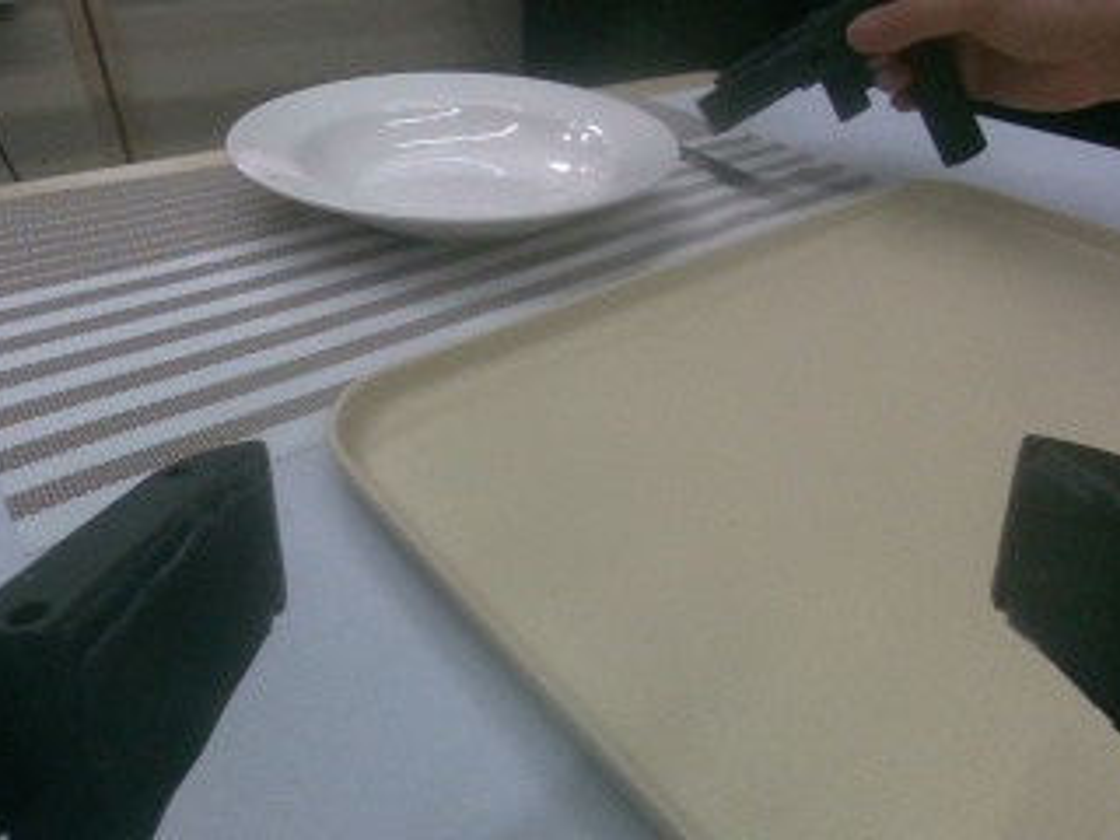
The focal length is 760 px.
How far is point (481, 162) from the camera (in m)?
0.42
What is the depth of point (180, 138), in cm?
139.8
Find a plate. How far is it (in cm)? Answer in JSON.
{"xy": [449, 155], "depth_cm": 42.0}
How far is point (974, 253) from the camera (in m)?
0.37
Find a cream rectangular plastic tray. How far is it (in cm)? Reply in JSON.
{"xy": [687, 474], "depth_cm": 22.6}
